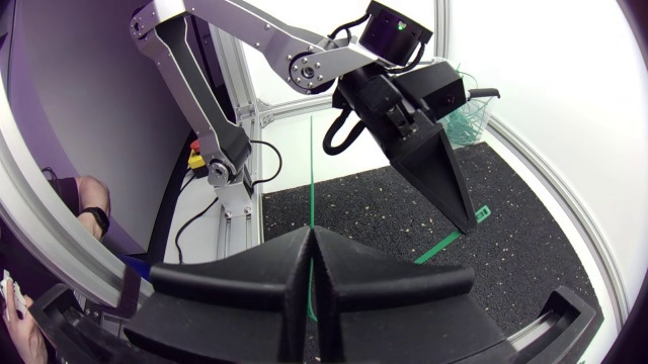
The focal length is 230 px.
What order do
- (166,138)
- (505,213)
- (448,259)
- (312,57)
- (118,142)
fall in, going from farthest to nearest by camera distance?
(166,138), (118,142), (505,213), (448,259), (312,57)

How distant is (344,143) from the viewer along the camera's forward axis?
9.92 inches

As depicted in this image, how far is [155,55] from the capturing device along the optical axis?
0.763ft

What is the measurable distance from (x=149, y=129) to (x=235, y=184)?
5.378 feet

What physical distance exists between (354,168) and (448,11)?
68.4 cm

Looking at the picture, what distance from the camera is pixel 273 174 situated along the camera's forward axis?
20.90 inches

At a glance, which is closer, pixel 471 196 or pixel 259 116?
pixel 471 196

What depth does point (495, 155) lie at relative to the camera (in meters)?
0.46

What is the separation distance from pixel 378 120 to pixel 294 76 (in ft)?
0.34

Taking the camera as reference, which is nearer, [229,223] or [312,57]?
[312,57]

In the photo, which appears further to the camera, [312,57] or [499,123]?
[499,123]

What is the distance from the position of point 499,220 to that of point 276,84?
719 mm

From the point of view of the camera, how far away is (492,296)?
0.23m

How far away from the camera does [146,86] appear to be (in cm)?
144.6

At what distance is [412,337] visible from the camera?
3.1cm

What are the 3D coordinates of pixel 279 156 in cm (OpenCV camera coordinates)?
(-8.1, -3.4, 54.0)

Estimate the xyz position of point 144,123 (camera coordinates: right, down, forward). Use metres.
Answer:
(-1.322, -0.365, 1.408)

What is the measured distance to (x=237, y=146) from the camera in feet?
1.18

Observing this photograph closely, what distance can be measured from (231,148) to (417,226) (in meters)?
0.34

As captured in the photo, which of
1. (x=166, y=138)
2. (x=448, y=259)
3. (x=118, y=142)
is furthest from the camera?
(x=166, y=138)

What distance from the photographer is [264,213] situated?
0.43m

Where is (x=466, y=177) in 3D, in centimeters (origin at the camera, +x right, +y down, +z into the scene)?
(32.8, 1.4, 42.2)

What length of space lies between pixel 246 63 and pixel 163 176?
1.45 m
